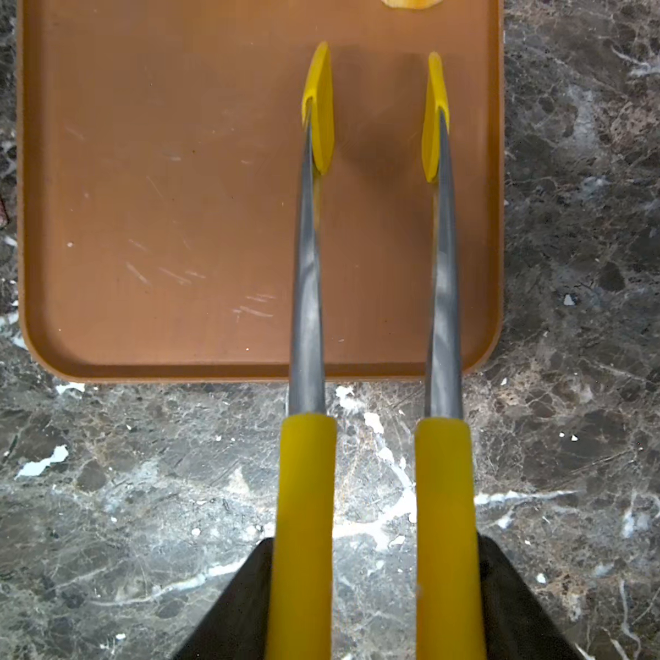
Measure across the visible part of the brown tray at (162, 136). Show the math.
Real size ~ 27.7 cm
Edge pixels: (19, 190), (502, 190)
Apparent size = 502 - 19 = 483 px
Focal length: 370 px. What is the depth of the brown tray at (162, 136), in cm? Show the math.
Distance = focal length * real size / apparent size = 370 * 27.7 / 483 = 21.2 cm
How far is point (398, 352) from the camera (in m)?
0.22
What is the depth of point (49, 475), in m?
0.22
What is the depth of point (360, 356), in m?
0.22
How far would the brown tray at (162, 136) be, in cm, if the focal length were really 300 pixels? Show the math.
Distance = focal length * real size / apparent size = 300 * 27.7 / 483 = 17.2 cm
